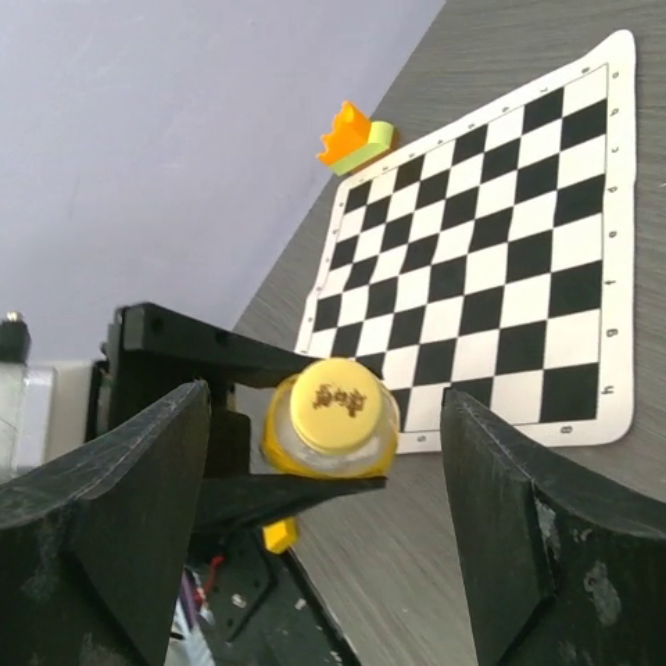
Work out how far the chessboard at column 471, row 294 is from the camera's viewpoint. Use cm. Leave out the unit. 46.3
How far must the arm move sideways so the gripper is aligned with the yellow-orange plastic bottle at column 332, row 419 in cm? 0.3 to the right
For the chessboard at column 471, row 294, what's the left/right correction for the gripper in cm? 10.8 to the right
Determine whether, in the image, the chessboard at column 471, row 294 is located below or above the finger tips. above
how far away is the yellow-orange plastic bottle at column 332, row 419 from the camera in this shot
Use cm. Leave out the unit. 19.0
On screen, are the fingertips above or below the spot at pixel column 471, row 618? above
